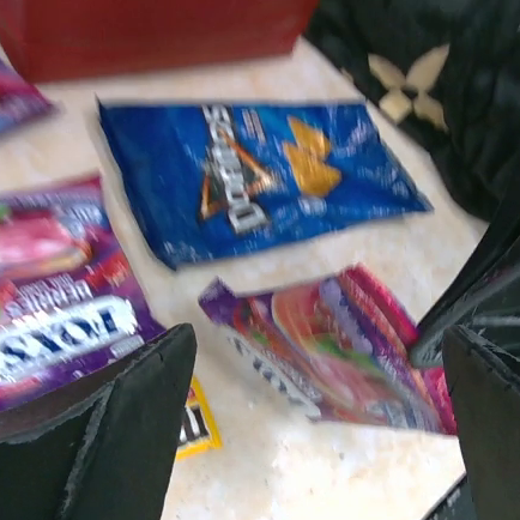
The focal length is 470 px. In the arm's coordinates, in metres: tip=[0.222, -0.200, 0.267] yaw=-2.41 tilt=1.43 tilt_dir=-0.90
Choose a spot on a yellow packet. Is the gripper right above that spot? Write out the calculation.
Yellow packet: at (199, 435)
Going straight down, the gripper lands at: (191, 464)
Gap right in the picture ≈ 0.000 m
Gap up in the picture ≈ 0.017 m
Picture right, in the arm's axes = (cos(yaw), sin(yaw)) = (cos(-2.41), sin(-2.41)) = (-0.744, -0.668)
Picture up, in the arm's axes = (-sin(yaw), cos(yaw)) = (0.668, -0.744)
Move = gap right · picture right + gap up · picture up = 0.000 · (-0.744, -0.668) + 0.017 · (0.668, -0.744) = (0.011, -0.013) m
Target = tip + move = (0.222, -0.200) + (0.011, -0.013) = (0.233, -0.213) m
Distance to move = √(0.011² + (-0.013)²) = 0.017 m
Lined up (within 0.02 m)? 0.017 < 0.02, so yes
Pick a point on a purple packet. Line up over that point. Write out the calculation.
Purple packet: at (42, 301)
Going straight down, the gripper lands at: (191, 464)
Gap right in the picture ≈ -0.123 m
Gap up in the picture ≈ 0.093 m
Picture right, in the arm's axes = (cos(yaw), sin(yaw)) = (cos(-2.41), sin(-2.41)) = (-0.744, -0.668)
Picture up, in the arm's axes = (-sin(yaw), cos(yaw)) = (0.668, -0.744)
Move = gap right · picture right + gap up · picture up = -0.123 · (-0.744, -0.668) + 0.093 · (0.668, -0.744) = (0.154, 0.013) m
Target = tip + move = (0.222, -0.200) + (0.154, 0.013) = (0.376, -0.187) m
Distance to move = √(0.154² + 0.013²) = 0.155 m
Lined up already (within 0.02 m)? 0.155 ≥ 0.02, so no
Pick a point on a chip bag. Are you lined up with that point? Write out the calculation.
Chip bag: at (227, 180)
Going straight down, the gripper lands at: (191, 464)
Gap right in the picture ≈ -0.007 m, ignoring height (the point only appears right of the landing spot because of the viewpoint)
Gap up in the picture ≈ 0.251 m
Picture right, in the arm's axes = (cos(yaw), sin(yaw)) = (cos(-2.41), sin(-2.41)) = (-0.744, -0.668)
Picture up, in the arm's axes = (-sin(yaw), cos(yaw)) = (0.668, -0.744)
Move = gap right · picture right + gap up · picture up = -0.007 · (-0.744, -0.668) + 0.251 · (0.668, -0.744) = (0.173, -0.182) m
Target = tip + move = (0.222, -0.200) + (0.173, -0.182) = (0.395, -0.382) m
Distance to move = √(0.173² + (-0.182)²) = 0.251 m
Lined up (within 0.02 m)? 0.251 ≥ 0.02, so no
